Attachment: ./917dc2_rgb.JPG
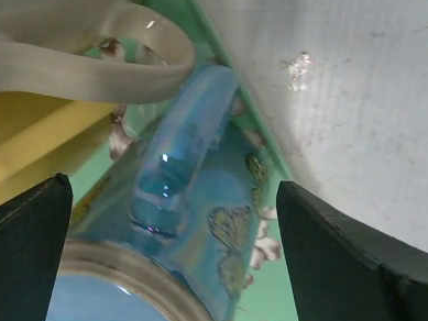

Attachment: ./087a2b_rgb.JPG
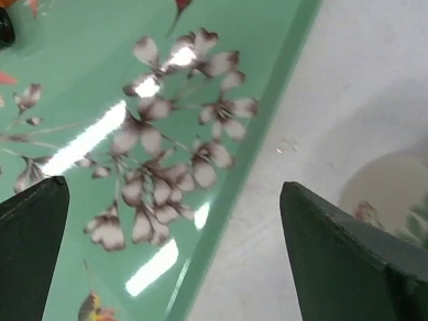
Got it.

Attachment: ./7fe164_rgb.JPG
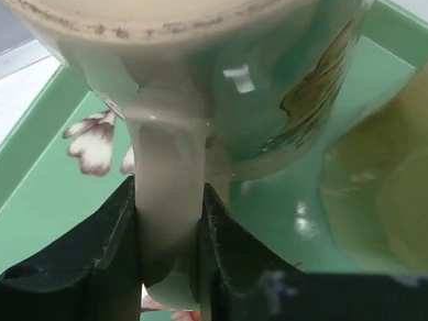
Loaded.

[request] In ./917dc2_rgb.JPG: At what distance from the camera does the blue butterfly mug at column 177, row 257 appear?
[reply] Maybe 15.3 centimetres.
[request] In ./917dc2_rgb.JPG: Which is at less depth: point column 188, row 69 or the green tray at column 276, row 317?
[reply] Point column 188, row 69, by the look of it.
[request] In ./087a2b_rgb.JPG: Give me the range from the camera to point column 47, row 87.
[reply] Somewhere near 30.0 centimetres.
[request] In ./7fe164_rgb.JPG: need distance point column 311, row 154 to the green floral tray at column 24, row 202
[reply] Straight line: 13.5 centimetres.
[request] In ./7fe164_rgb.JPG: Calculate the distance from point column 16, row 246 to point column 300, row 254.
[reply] Around 13.0 centimetres.
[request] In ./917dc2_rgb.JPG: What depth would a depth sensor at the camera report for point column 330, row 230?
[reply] The camera is 10.0 centimetres from point column 330, row 230.
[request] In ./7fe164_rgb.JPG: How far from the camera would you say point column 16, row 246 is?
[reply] Depth: 20.0 centimetres.
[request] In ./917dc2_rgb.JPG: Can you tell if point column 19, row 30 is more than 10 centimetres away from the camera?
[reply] Yes.
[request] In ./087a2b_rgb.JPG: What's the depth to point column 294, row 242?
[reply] About 13.4 centimetres.
